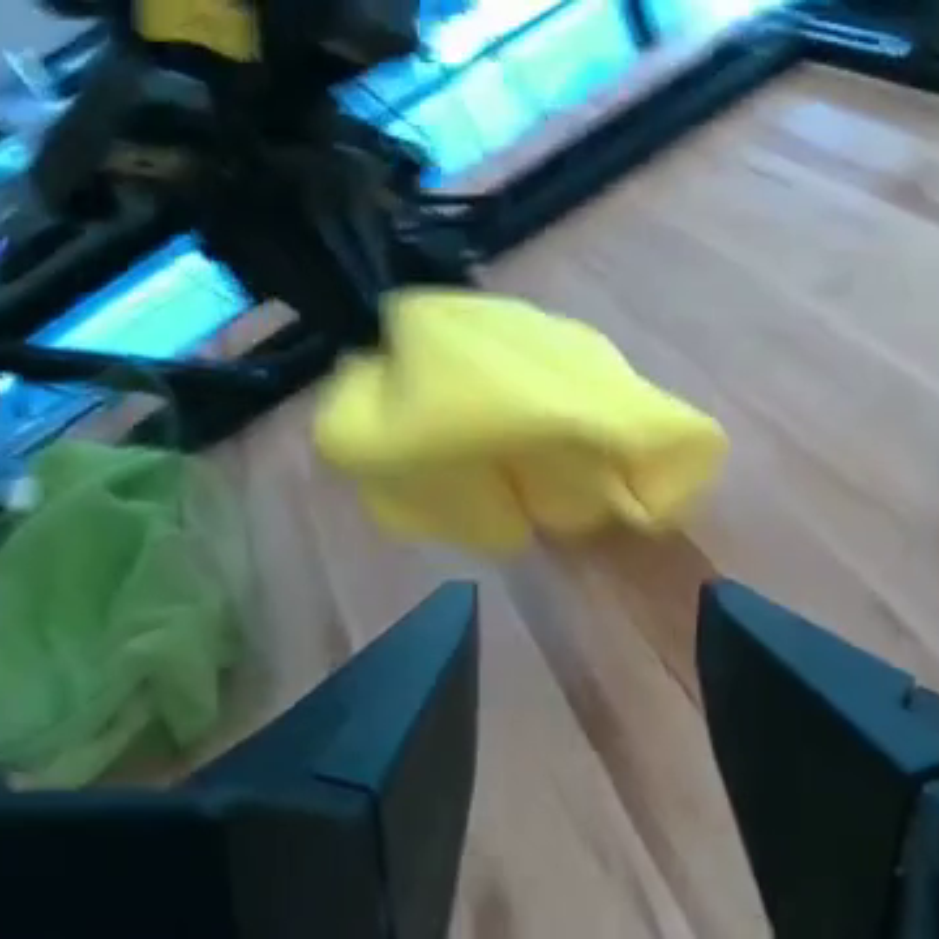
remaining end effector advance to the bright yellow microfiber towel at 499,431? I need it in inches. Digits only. 7.1
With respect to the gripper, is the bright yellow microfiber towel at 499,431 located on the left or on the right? left
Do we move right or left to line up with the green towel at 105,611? left
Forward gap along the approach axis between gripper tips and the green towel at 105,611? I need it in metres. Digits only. 0.284
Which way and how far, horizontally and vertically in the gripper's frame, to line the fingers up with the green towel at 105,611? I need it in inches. left 8.9 / down 6.5
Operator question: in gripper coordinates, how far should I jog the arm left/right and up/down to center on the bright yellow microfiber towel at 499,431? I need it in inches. left 0.7 / down 1.3
